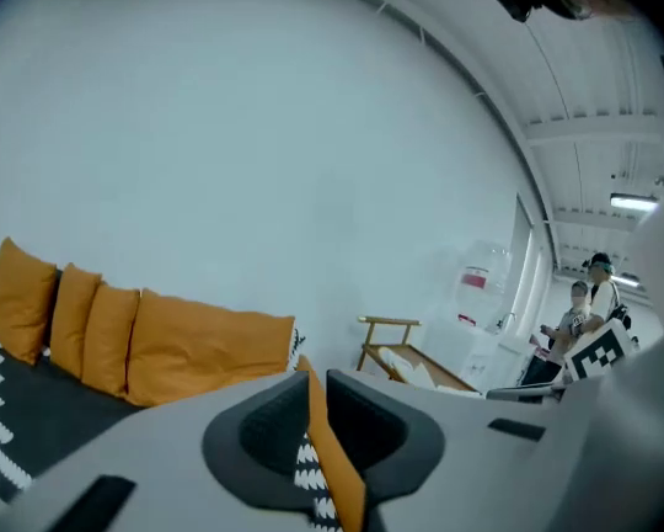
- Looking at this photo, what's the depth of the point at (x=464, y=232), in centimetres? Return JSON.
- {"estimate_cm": 108.3}
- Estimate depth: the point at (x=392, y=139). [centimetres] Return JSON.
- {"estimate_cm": 79.7}
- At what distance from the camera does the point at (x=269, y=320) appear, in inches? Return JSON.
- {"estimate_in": 22.2}
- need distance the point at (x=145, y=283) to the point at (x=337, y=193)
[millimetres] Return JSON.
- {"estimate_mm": 798}
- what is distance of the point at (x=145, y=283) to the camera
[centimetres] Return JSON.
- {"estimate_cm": 47.3}
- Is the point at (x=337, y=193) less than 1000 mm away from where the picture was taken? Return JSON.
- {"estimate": true}
